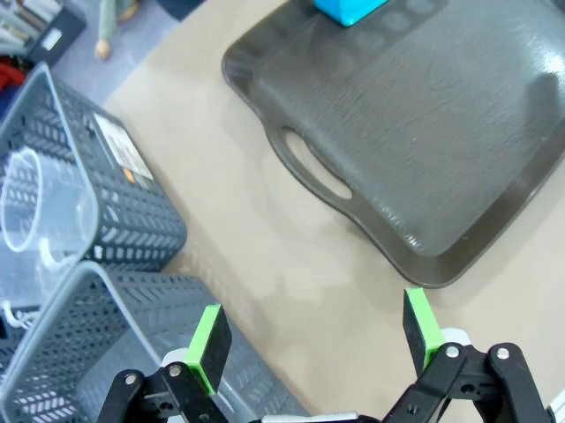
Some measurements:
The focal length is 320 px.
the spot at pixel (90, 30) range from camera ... 182.9cm
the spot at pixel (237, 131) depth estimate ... 30.4cm
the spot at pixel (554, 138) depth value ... 20.9cm
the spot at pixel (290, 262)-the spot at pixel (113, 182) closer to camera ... The spot at pixel (113, 182)
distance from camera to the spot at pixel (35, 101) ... 25.6cm
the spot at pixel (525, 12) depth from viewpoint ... 22.5cm
